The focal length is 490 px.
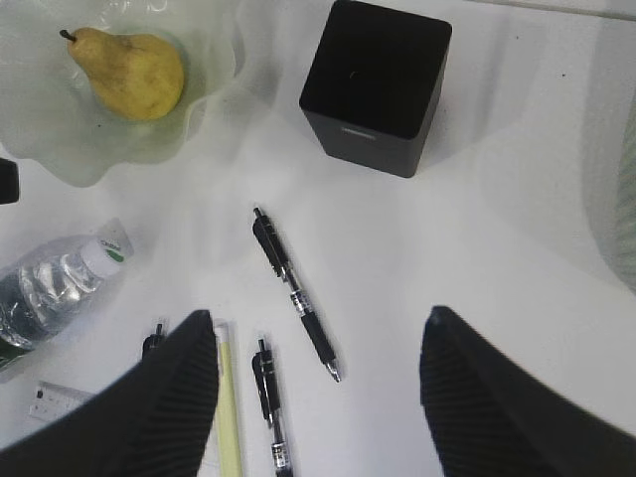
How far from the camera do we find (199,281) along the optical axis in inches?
15.77

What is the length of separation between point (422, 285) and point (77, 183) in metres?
0.273

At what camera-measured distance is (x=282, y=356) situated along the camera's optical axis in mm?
378

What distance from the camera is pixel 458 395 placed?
0.093 metres

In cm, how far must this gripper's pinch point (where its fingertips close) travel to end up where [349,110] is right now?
19.5

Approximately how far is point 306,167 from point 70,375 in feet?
0.860

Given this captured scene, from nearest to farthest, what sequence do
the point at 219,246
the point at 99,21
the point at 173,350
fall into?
1. the point at 173,350
2. the point at 219,246
3. the point at 99,21

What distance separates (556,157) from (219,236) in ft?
0.878

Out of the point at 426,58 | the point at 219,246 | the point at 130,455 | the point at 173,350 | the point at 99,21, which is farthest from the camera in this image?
the point at 99,21

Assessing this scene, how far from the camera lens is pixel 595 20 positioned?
0.372 meters

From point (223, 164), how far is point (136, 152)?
0.081 m

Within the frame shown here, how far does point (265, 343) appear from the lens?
0.382m

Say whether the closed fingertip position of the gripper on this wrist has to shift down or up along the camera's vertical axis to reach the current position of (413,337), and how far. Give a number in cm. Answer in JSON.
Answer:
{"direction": "down", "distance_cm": 6.2}

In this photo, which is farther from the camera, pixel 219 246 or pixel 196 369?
pixel 219 246

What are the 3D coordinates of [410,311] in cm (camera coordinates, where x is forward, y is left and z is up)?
(36.5, -6.8, -6.9)

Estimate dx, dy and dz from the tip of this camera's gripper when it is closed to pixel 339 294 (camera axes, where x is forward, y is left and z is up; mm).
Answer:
(256, -16, -33)

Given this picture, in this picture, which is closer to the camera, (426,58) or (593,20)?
(426,58)

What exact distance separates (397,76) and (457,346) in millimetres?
226

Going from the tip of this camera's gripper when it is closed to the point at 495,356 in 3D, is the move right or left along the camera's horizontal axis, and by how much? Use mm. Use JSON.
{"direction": "right", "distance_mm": 34}

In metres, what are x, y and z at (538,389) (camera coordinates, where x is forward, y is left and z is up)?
(0.082, -0.036, -0.028)

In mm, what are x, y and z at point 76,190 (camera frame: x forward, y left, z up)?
(436, 216, 26)

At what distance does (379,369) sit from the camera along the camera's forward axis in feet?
1.190

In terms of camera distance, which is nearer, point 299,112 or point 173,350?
point 173,350

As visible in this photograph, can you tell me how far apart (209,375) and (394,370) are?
0.274 meters

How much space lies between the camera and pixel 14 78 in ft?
1.365

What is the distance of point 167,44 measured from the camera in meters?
0.396

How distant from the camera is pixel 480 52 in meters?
0.386
